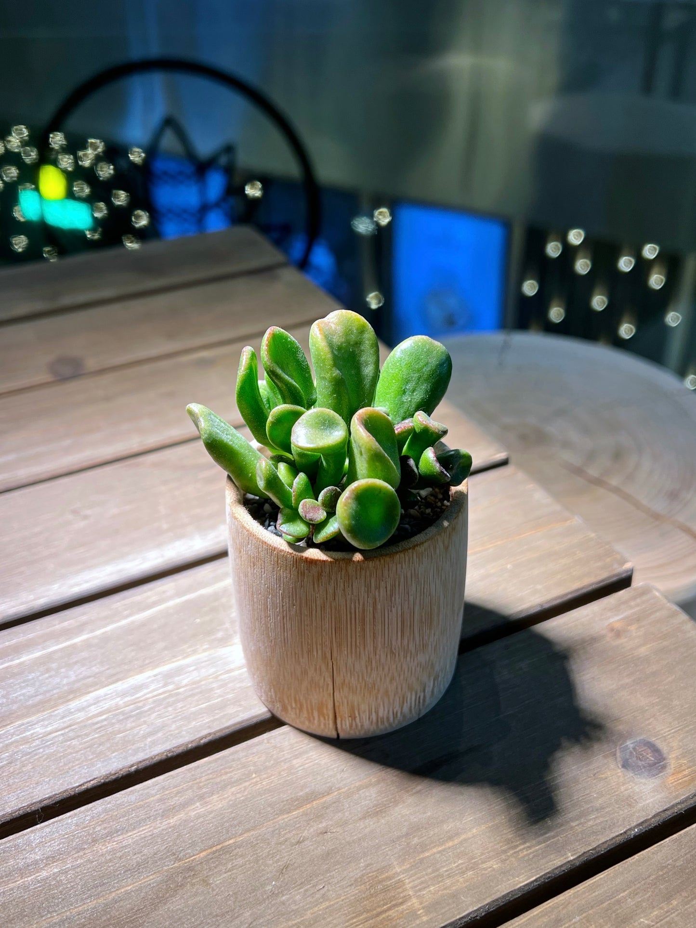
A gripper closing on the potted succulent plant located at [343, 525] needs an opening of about 3 in.
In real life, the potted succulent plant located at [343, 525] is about 5 in long.
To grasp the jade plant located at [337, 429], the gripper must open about 3 in.
